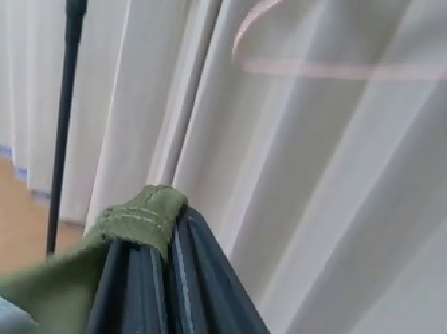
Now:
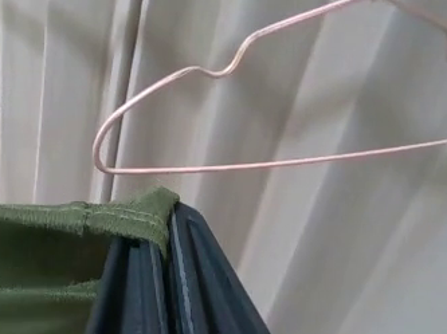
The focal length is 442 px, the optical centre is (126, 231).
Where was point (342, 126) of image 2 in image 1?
out of view
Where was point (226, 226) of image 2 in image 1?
[305, 154]
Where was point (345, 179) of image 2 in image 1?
[441, 111]
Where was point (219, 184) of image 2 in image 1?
[305, 111]
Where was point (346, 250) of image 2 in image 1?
[430, 184]
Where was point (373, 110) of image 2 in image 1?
out of view
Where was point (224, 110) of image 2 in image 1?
[321, 34]
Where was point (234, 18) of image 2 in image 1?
out of view
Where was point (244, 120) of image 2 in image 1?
[343, 43]
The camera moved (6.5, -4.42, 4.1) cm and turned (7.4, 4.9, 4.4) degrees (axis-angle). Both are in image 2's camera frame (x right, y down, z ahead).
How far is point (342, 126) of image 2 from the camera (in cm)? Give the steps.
Same point in image 1: out of view, so can't triangulate
Depth by eye ≈ 61.6 cm
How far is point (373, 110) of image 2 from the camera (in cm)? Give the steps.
Same point in image 1: out of view, so can't triangulate
Depth by eye ≈ 57.4 cm
